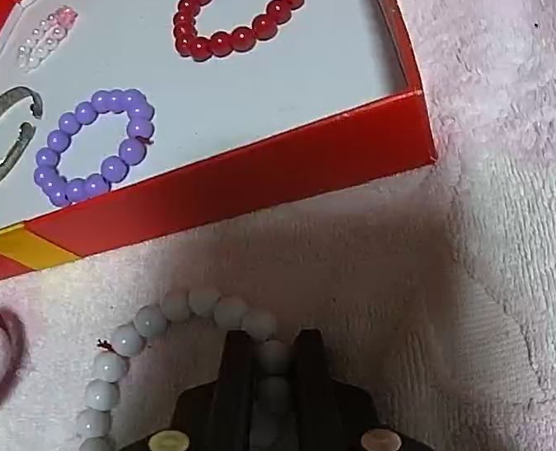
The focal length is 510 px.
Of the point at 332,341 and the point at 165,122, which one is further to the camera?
the point at 165,122

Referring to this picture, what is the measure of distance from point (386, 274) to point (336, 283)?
1.4cm

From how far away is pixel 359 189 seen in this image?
145mm

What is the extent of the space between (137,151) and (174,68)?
45 mm

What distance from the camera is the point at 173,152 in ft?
0.584

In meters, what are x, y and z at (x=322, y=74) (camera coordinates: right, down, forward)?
(0.015, -0.052, 0.169)

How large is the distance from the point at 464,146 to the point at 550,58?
0.159 ft

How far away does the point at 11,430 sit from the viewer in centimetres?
15.3

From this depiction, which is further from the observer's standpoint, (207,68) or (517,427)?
(207,68)

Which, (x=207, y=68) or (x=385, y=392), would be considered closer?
(x=385, y=392)

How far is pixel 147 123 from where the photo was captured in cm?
18.4

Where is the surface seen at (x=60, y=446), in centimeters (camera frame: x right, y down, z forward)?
(-7.0, 7.2, 14.2)

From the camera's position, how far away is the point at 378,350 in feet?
0.394

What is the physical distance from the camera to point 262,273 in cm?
14.4

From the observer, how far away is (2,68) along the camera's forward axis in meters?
0.294

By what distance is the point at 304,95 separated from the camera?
167 mm

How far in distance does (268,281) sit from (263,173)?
1.19 inches
